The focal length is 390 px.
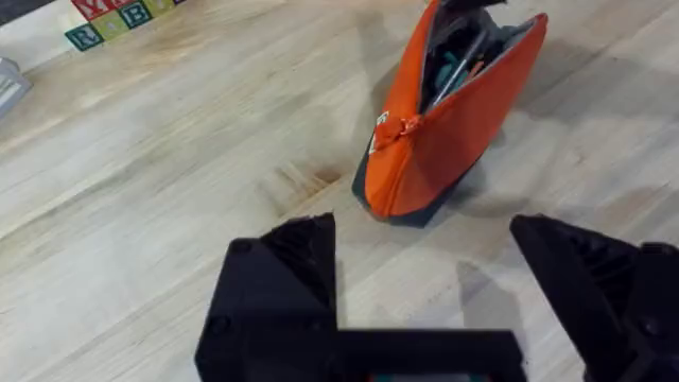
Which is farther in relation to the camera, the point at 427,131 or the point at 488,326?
the point at 488,326

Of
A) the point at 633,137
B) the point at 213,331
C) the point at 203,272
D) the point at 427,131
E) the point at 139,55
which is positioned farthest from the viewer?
the point at 139,55

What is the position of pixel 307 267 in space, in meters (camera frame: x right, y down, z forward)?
(-0.011, 0.028, 0.150)

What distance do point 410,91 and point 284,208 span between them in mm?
155

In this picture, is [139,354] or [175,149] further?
[175,149]

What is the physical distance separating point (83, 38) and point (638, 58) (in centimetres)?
60.7

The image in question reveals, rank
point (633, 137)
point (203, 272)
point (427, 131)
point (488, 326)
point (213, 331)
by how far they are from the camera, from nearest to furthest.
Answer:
point (213, 331) → point (427, 131) → point (488, 326) → point (203, 272) → point (633, 137)

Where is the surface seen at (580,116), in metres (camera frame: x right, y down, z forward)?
(0.246, -0.079, 0.388)

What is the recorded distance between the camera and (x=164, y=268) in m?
0.347

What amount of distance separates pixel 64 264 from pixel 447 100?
1.189 ft

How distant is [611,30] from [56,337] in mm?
629

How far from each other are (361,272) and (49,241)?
29.2 cm

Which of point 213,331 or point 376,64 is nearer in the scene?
point 213,331

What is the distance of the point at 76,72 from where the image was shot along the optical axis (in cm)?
43.5

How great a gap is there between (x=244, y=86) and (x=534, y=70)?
1.019 feet

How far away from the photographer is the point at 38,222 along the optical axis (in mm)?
369

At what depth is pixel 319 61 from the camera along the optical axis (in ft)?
1.401

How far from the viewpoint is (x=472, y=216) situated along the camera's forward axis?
0.354 metres

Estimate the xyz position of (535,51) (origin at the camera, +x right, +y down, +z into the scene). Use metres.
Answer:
(0.172, -0.124, 0.334)

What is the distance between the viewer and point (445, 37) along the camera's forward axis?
0.380m

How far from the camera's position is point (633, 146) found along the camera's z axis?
37.4 cm

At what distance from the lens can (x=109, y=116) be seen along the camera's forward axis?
41.1 centimetres

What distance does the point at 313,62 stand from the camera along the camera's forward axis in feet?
1.400
